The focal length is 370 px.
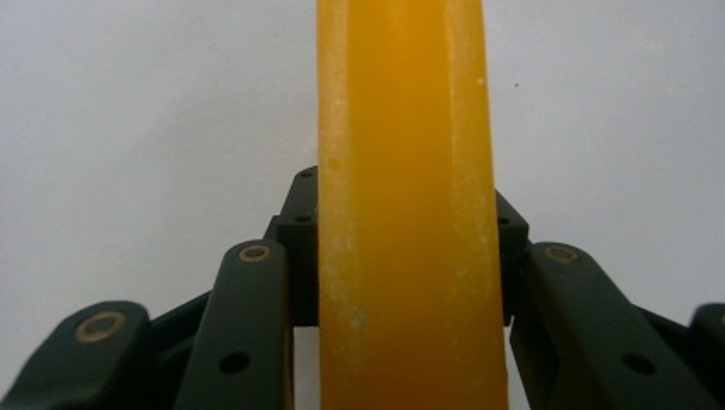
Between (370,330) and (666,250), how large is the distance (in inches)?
4.83

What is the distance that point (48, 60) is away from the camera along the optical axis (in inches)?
5.13

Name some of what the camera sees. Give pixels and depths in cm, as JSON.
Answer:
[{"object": "bar", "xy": [402, 103], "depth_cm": 7.2}]

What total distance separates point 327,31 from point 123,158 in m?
0.093

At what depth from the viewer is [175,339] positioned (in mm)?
70

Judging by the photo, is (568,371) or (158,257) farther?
(158,257)

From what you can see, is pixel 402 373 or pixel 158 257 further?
pixel 158 257

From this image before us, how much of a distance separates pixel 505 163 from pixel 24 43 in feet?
0.576

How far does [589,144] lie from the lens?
0.441 feet

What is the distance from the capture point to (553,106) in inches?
5.34

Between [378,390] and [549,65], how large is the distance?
0.425 ft

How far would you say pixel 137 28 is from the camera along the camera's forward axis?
13.3 cm

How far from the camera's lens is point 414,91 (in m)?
0.072

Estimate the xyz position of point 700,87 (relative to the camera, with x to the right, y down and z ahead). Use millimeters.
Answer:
(127, -44, 139)

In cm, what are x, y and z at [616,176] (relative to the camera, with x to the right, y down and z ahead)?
(9.2, -1.0, 13.3)

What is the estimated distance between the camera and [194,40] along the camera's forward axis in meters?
0.134

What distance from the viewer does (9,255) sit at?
121mm
